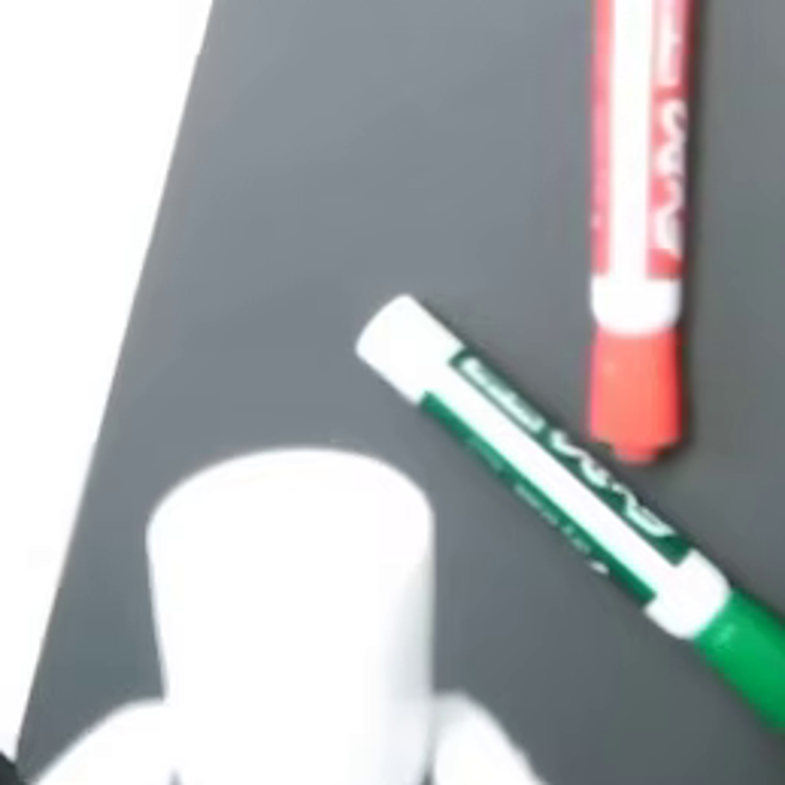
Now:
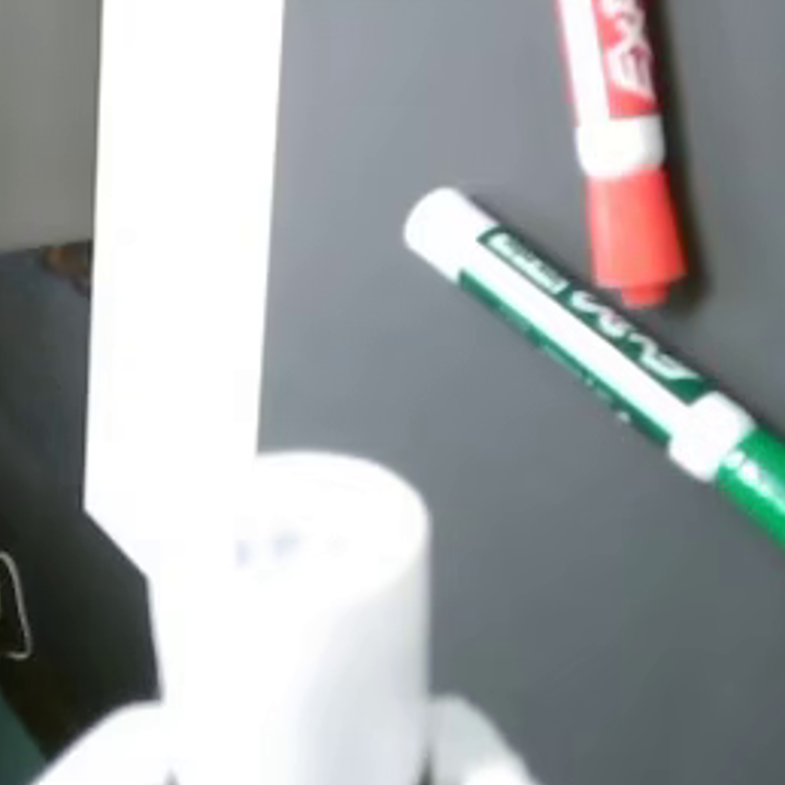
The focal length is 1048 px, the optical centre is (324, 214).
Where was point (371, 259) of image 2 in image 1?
[284, 351]
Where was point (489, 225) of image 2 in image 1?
[457, 347]
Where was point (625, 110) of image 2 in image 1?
[660, 271]
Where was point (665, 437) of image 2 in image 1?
[647, 595]
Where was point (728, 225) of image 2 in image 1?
[728, 390]
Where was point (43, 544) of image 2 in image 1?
out of view
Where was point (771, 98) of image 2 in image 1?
out of view
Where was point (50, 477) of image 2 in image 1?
out of view
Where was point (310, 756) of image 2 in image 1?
moved
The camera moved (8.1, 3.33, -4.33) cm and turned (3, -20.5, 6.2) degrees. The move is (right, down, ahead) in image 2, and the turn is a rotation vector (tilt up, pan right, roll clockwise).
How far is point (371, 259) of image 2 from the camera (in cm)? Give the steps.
Match in image 1: (284, 351)
Lens distortion: small
Corrected for the turn = (284, 351) rotated by (-3, 20.5, -6.2) degrees = (691, 399)
Shift in x = 691 − 371 = 320 px
Pixels from centre = 691 − 324 = 367 px
Depth = (focal length × move right − pixels from centre × move ahead) ÷ shift = (1048 × 8.1 − 367 × (-4.33)) ÷ 320 = (8488.8 − (-1589.11)) ÷ 320 = 10077.91 ÷ 320 = 31.5 cm
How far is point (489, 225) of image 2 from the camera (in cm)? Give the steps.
Match in image 1: (457, 347)
Lens distortion: small
Corrected for the turn = (457, 347) rotated by (-3, 20.5, -6.2) degrees = (897, 384)
Shift in x = 897 − 489 = 408 px
Pixels from centre = 897 − 324 = 573 px
Depth = (focal length × move right − pixels from centre × move ahead) ÷ shift = (1048 × 8.1 − 573 × (-4.33)) ÷ 408 = (8488.8 − (-2481.09)) ÷ 408 = 10969.89 ÷ 408 = 26.9 cm
